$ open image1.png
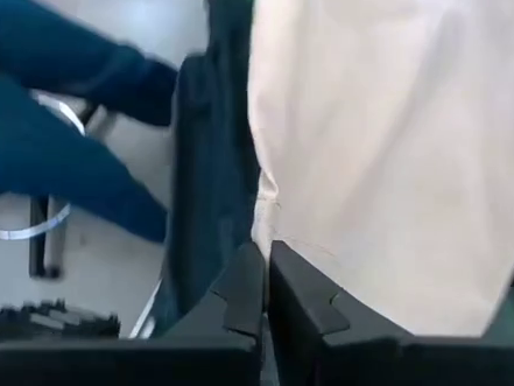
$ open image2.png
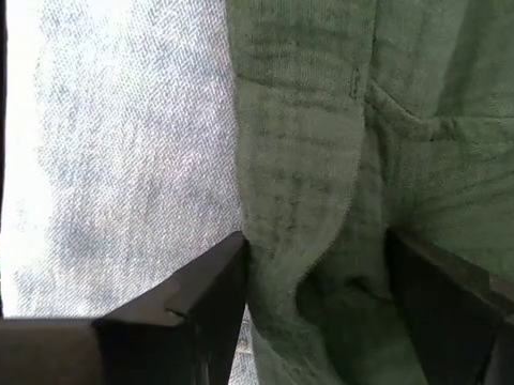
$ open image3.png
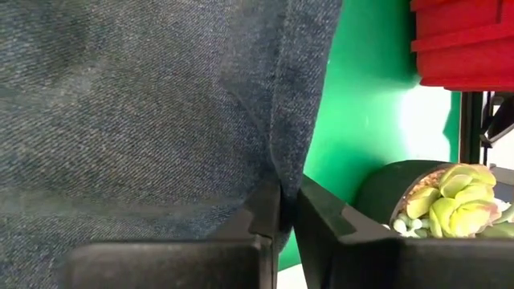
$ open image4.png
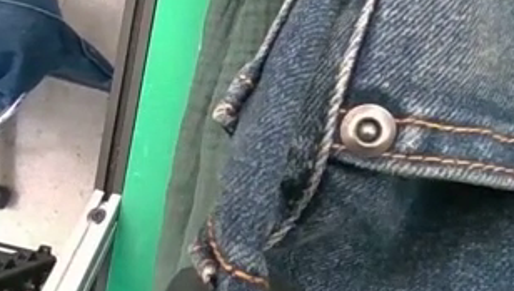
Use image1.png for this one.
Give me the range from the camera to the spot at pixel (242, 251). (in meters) 0.093 m
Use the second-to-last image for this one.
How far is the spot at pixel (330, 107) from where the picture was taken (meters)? 0.215 m
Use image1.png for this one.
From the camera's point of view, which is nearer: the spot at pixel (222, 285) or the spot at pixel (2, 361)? the spot at pixel (2, 361)
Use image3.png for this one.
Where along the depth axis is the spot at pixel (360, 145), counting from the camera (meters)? 0.233 m
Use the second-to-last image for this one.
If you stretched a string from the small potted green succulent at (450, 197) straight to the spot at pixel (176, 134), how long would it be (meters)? 0.190 m
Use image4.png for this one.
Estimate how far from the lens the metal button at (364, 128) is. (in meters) 0.108 m
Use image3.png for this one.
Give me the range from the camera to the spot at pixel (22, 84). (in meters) 0.125 m
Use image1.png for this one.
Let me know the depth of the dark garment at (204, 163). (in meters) 0.366 m
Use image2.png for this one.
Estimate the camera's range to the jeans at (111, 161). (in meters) 0.104 m
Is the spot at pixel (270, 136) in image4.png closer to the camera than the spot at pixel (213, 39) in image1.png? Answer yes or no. yes
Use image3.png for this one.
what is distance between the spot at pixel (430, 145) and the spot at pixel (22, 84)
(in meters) 0.333 m
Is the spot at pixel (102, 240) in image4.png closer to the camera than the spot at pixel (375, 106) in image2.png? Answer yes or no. no
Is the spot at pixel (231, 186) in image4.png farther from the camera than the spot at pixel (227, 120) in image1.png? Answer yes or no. no
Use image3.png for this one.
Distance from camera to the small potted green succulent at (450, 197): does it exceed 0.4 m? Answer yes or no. no
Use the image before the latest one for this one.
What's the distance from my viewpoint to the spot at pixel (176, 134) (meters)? 0.143 m
